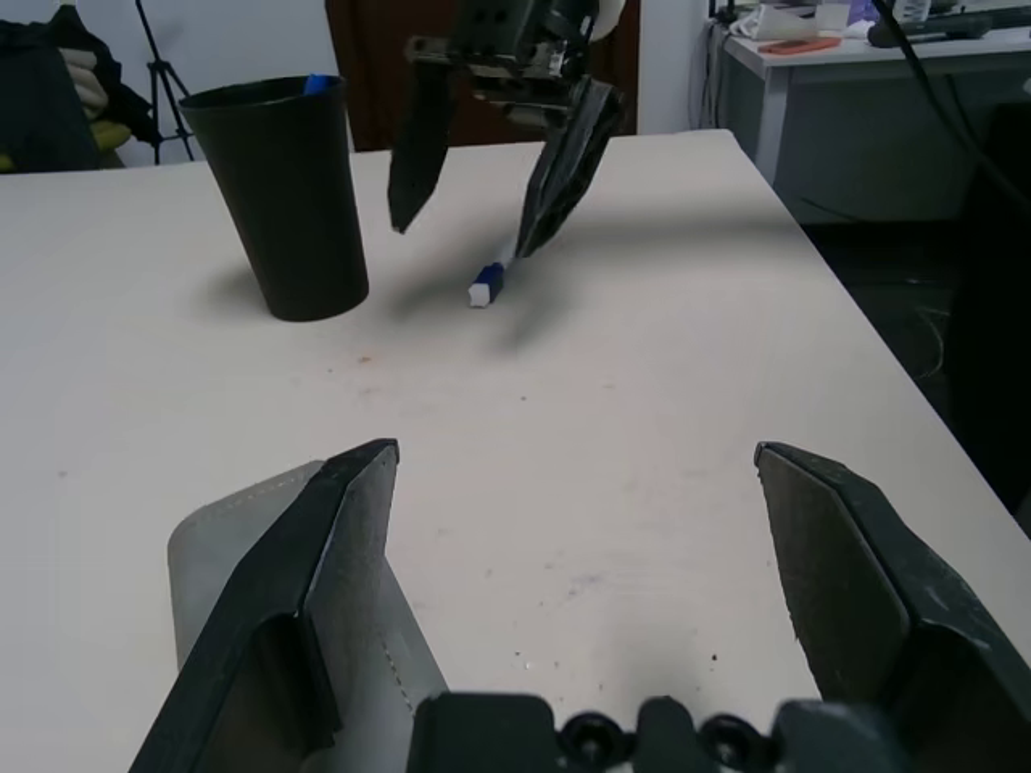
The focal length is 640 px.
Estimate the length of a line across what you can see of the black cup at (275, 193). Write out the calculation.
True span: about 13.3 cm
Endpoints: (260, 83), (294, 320)
Span in the image = sqrt((294 - 260)^2 + (320 - 83)^2) = 239 px
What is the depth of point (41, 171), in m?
1.31
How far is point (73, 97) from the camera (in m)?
1.36
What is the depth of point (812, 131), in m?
1.88
